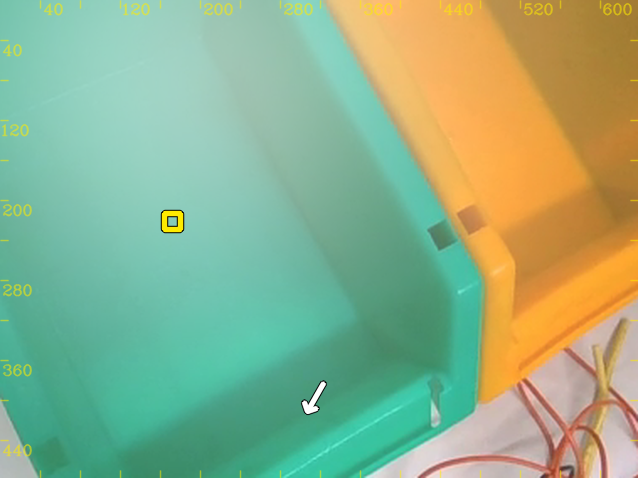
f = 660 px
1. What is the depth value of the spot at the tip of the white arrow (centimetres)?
23.2 cm
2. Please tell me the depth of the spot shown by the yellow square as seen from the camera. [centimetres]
23.8 cm
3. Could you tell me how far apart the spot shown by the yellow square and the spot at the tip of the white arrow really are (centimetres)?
8.3 cm
